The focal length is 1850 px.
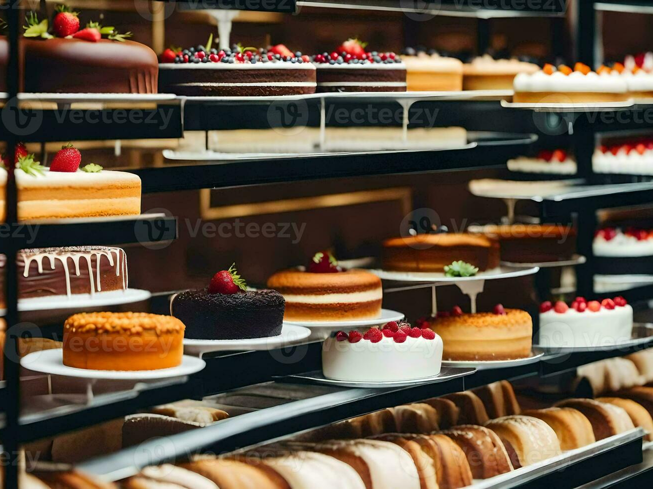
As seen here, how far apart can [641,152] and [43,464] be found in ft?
14.9

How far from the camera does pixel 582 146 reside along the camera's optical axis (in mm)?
8277

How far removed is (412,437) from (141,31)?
1613 mm

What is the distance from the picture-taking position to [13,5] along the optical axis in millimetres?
3896

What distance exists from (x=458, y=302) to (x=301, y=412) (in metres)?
2.53

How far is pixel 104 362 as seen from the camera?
458 cm

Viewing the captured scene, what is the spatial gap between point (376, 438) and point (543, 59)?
8.97 feet

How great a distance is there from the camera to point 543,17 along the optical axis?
824 cm

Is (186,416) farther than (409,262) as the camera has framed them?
No

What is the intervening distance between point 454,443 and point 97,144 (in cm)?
159

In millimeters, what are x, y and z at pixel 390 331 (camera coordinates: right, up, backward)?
(203, -277, -5886)

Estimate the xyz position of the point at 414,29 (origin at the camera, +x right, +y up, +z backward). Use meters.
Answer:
(0.35, 0.85, -7.30)

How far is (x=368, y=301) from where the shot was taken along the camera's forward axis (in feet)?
19.8

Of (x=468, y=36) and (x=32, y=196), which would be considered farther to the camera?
(x=468, y=36)

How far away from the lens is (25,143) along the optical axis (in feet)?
17.2

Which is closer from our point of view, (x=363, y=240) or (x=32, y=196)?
(x=32, y=196)

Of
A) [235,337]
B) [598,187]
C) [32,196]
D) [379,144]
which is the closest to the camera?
[32,196]

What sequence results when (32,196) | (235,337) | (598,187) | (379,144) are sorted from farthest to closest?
1. (598,187)
2. (379,144)
3. (235,337)
4. (32,196)

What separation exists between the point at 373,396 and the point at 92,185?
1415 mm

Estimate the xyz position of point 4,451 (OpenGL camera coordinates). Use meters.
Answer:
(-0.70, -0.45, -4.02)

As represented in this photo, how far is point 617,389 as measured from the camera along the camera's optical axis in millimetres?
8319

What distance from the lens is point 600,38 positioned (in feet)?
29.6

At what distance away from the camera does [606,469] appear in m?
6.56
